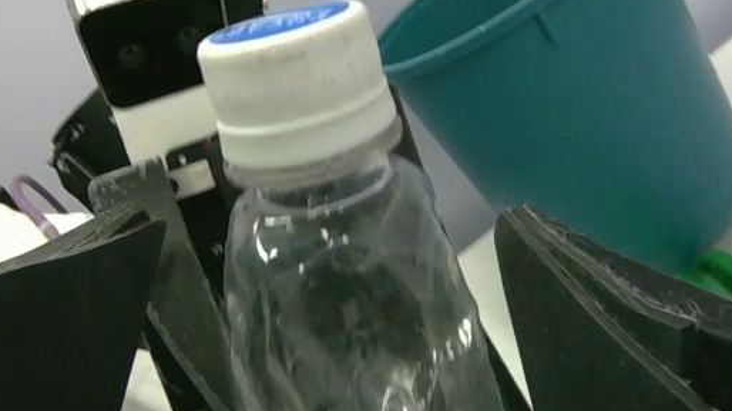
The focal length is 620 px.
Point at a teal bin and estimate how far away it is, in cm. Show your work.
Location: (554, 78)
Endpoints: (450, 153), (706, 52)
Span in the image = √((706 − 450)² + (153 − 52)²) = 275 px
Actual span ≈ 19.9 cm
Depth = focal length × actual span / span in the image = 620 × 19.9 / 275 = 44.9 cm
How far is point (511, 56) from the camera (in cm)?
40.6
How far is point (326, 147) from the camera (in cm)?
10.2
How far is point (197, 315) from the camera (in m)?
0.158
